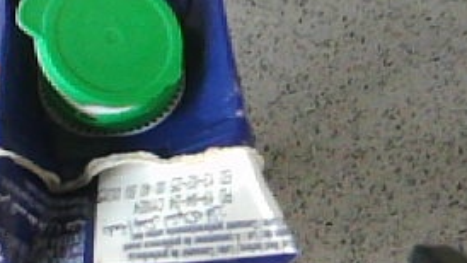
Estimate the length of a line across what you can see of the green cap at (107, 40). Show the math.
True size ≈ 3.0 cm
Edge pixels: (41, 69), (173, 13)
Size in the image = √((173 − 41)² + (69 − 13)²) = 143 px
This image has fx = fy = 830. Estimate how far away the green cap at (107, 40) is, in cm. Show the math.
Depth = focal length × true size / size in the image = 830 × 3.0 / 143 = 17.4 cm
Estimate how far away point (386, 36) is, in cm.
40.4
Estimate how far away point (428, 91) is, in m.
0.399
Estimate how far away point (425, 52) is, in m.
0.405
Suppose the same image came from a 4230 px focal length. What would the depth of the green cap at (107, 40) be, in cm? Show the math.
Depth = focal length × true size / size in the image = 4230 × 3.0 / 143 = 88.7 cm
